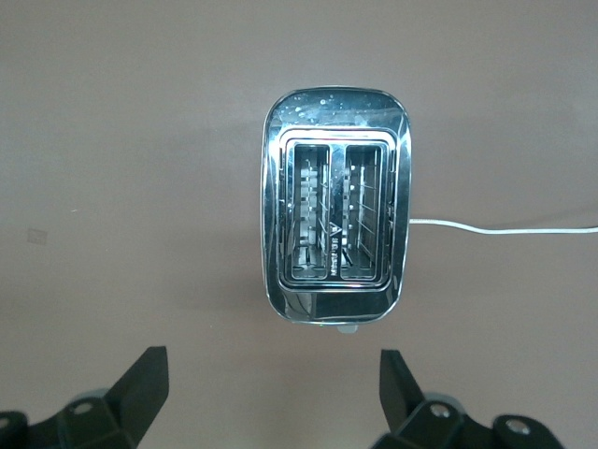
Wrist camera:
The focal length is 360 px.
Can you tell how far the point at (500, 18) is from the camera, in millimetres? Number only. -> 516
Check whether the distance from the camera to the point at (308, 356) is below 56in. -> yes
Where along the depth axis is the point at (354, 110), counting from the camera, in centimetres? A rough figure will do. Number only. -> 36
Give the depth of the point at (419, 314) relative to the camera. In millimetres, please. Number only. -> 585
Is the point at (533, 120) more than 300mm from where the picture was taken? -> yes
